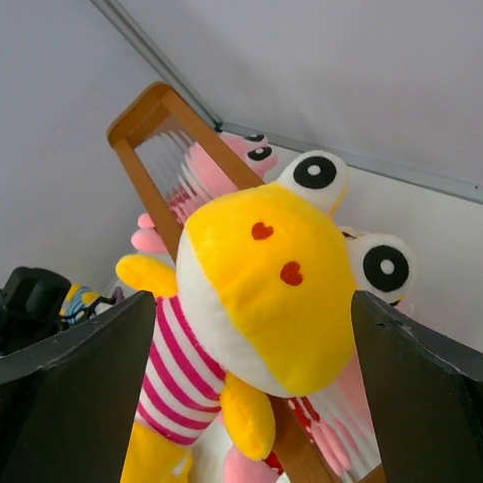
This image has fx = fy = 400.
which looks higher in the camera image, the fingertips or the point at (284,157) In the camera image, the point at (284,157) appears higher than the fingertips.
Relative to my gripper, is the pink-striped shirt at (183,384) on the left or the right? The answer is left.
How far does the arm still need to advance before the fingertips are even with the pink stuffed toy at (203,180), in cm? I'd say 27.6 centimetres.
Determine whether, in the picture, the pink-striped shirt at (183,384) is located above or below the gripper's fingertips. The pink-striped shirt at (183,384) appears below the gripper's fingertips in the picture.
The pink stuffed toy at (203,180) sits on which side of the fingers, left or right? It's left for the pink stuffed toy at (203,180).
